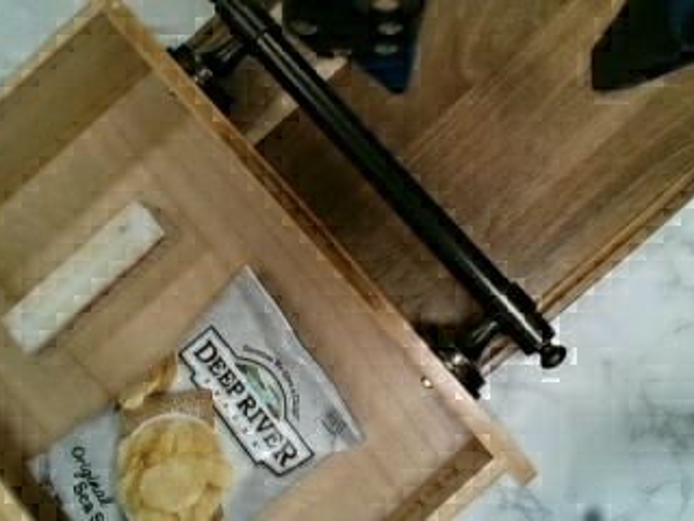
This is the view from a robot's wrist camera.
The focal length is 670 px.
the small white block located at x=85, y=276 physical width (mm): 30
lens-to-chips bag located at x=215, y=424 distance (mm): 398
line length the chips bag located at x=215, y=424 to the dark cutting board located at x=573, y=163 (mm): 279
